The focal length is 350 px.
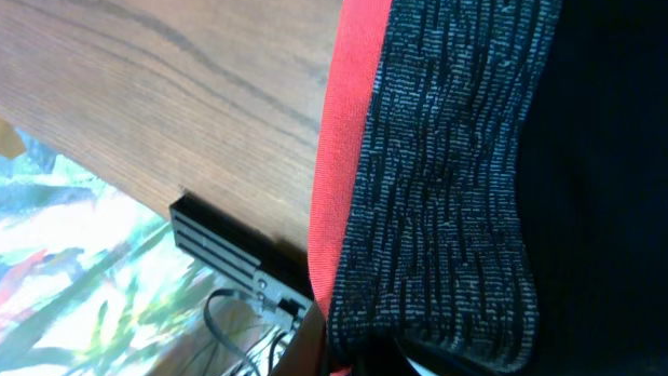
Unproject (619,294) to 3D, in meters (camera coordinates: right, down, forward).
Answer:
(0.132, 0.049, 0.160)

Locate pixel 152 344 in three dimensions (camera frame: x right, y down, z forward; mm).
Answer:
(-629, 541, 1207)

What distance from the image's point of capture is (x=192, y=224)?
32.1 cm

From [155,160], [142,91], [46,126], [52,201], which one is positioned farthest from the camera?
[52,201]

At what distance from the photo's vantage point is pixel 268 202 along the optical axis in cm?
28.1

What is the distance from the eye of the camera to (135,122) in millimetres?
312

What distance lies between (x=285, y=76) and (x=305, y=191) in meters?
0.083

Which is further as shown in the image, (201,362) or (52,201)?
(201,362)

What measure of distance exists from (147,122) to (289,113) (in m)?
0.156

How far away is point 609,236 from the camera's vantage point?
0.516 ft

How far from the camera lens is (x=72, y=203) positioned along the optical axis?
26.44 inches

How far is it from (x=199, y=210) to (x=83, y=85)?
6.12 inches

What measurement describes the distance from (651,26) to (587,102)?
0.103ft

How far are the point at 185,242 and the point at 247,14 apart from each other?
23.1 cm

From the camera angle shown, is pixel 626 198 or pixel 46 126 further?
pixel 46 126

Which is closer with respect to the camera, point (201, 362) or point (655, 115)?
point (655, 115)

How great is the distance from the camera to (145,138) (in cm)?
31.8

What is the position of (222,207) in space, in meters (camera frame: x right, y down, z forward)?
(-0.101, 0.018, 0.318)

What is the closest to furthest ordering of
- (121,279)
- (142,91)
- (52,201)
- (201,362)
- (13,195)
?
(142,91), (13,195), (52,201), (121,279), (201,362)

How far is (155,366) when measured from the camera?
1306 mm

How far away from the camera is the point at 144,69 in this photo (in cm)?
26.8

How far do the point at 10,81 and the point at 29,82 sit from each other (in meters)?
0.046

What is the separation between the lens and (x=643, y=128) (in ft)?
0.464
